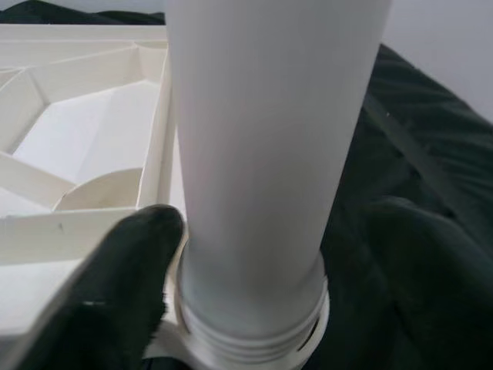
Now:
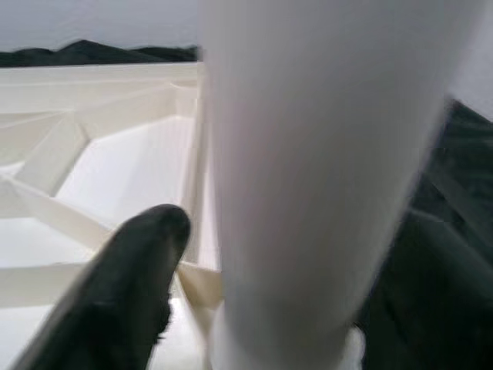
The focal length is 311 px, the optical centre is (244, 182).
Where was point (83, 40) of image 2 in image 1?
[35, 0]
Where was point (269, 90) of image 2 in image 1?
out of view
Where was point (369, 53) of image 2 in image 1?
out of view
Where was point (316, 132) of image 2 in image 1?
out of view
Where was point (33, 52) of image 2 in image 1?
out of view
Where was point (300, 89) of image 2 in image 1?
out of view
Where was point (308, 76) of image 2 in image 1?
out of view
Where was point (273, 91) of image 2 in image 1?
out of view
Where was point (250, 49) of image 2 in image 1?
out of view
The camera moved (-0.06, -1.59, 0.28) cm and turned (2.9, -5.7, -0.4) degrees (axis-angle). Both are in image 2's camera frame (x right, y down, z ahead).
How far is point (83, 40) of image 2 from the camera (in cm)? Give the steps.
Match in image 1: (35, 0)
Lens distortion: small
Without the rotation = (35, 0) rotated by (-2.9, 5.7, 0.4) degrees = (83, 29)
Disparity in y = 29 - 40 = -11 px
Pixels from centre = 29 - 182 = -153 px
Depth = (focal length × move down - pixels from centre × move ahead) / disparity = (311 × (-1.59) - (-153) × 0.28) / (-11) = (-494.49 - (-42.84)) / (-11) = -451.65 / (-11) = 41.1 cm
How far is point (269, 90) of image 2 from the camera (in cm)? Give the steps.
Match in image 1: out of view, so can't triangulate
Depth by eye ≈ 4.8 cm
